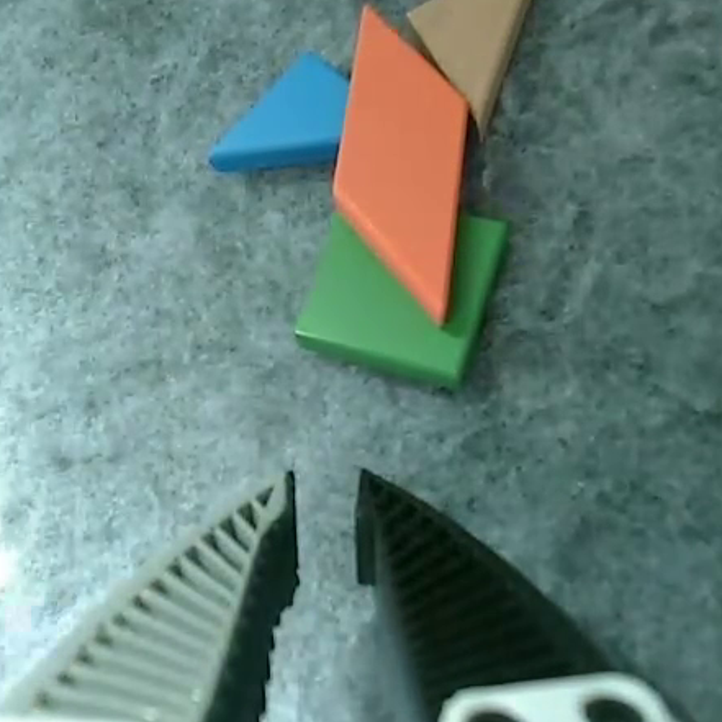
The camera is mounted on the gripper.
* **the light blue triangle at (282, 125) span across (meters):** 0.018
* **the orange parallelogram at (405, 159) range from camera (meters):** 0.145
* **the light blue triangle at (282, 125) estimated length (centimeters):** 2.6
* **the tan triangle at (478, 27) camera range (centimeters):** 15.1
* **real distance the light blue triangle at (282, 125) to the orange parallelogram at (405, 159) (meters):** 0.027
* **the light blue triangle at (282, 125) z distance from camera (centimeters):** 15.2
